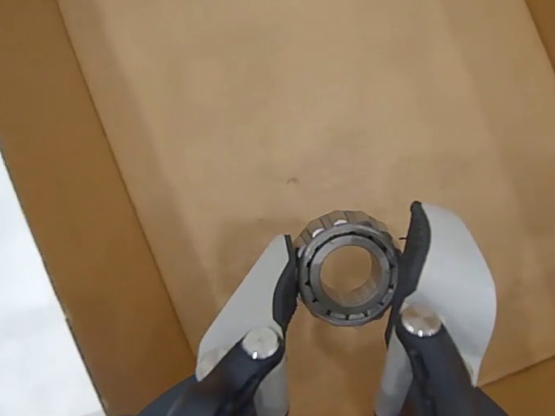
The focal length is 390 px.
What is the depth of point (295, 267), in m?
0.116
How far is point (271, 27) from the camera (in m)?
0.173
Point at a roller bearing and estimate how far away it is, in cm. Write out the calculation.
Position in the image: (341, 232)
Endpoints: (344, 211), (353, 327)
Span in the image = √((353 - 344)² + (327 - 211)²) = 116 px
True span ≈ 3.7 cm
Depth = focal length × true span / span in the image = 390 × 3.7 / 116 = 12.4 cm
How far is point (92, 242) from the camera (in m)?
0.145
